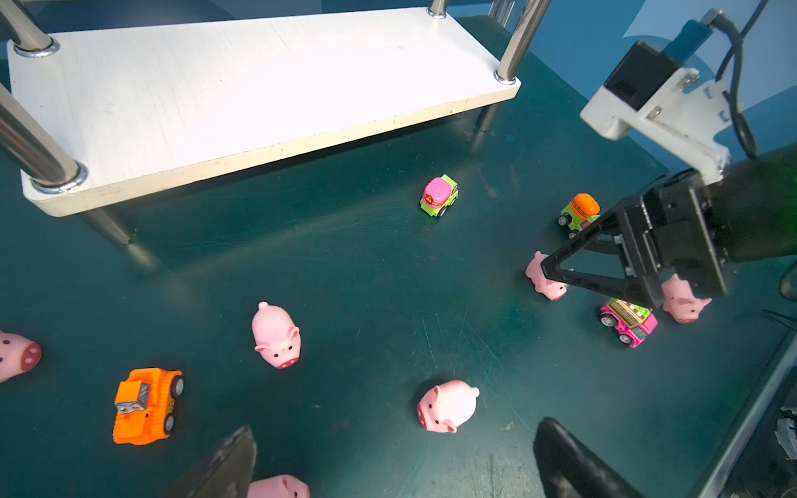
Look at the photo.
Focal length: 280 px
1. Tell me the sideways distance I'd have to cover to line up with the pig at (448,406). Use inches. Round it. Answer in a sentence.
Taken left-right from the claw, the pig at (448,406) is located 2 in right.
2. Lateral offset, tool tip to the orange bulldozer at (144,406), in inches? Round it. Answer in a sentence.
The lateral offset of the orange bulldozer at (144,406) from the gripper fingertips is 6 in left.
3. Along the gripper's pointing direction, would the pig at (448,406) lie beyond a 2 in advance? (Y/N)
Y
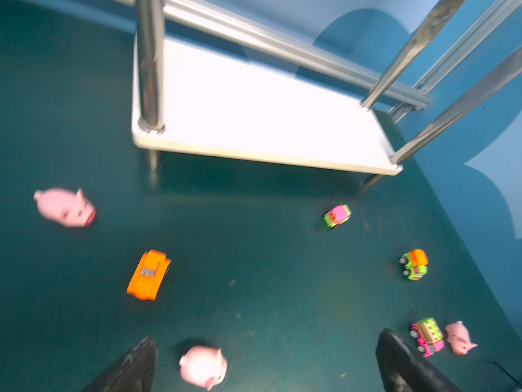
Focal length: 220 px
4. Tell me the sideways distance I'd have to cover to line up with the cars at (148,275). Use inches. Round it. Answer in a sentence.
Taken left-right from the claw, the cars at (148,275) is located 5 in left.
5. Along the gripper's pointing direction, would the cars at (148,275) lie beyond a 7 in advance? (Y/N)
N
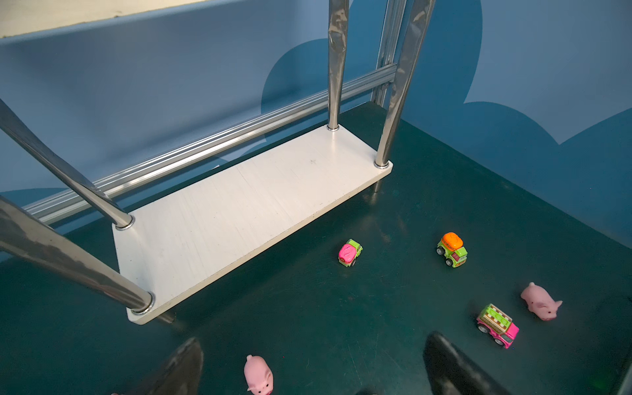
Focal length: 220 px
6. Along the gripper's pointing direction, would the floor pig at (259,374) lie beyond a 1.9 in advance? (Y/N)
Y
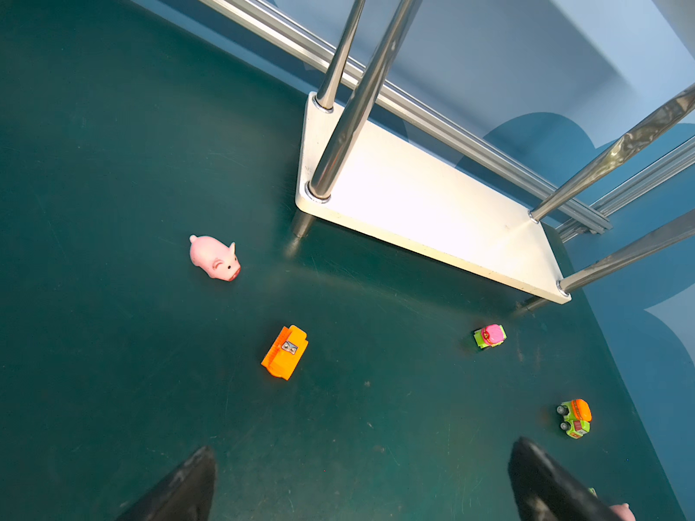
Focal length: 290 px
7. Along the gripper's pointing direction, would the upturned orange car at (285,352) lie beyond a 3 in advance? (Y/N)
Y
